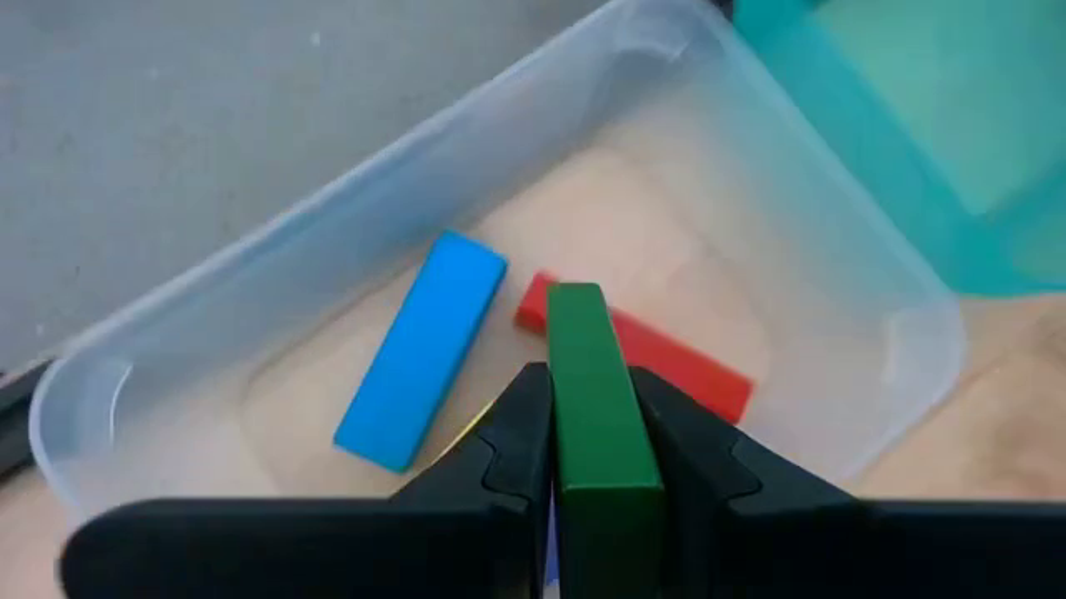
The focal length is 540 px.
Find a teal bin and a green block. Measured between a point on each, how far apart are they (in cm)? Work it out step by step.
Teal bin: at (923, 80), depth ≈ 21.5 cm
Green block: at (608, 485), depth ≈ 6.8 cm
Gap across the image ≈ 18.5 cm
Depth gap = 21.5 - 6.8 = 14.7 cm
Distance = sqrt(gap across the image^2 + depth gap^2) = sqrt(18.5^2 + 14.7^2) = 23.6 cm
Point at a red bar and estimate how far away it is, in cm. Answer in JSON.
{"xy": [717, 385], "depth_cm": 15.8}
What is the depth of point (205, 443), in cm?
17.1
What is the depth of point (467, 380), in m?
0.182
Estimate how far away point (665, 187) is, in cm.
19.9
